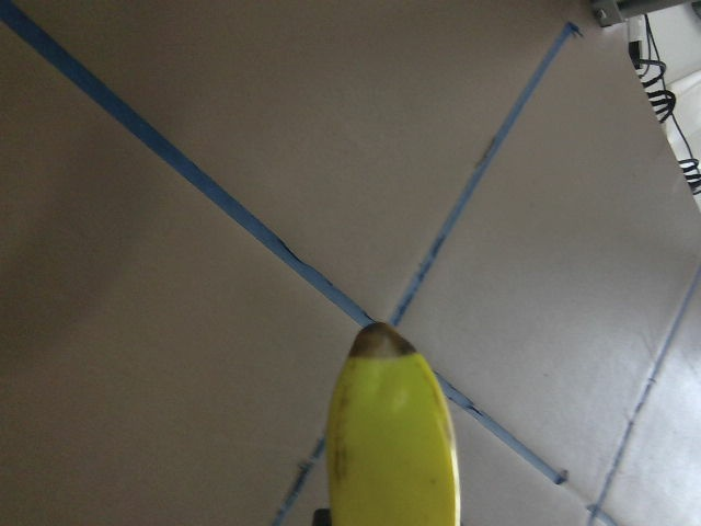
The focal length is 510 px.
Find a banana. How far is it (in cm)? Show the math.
Position in the image: (390, 443)
Edges: (328, 424), (451, 424)
Apparent size = 451 - 328 = 123 px
True size ≈ 4.0 cm
Depth = focal length * true size / apparent size = 510 * 4.0 / 123 = 16.6 cm
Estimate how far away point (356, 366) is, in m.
0.170
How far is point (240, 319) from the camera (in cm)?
30.1
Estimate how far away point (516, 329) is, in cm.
39.8
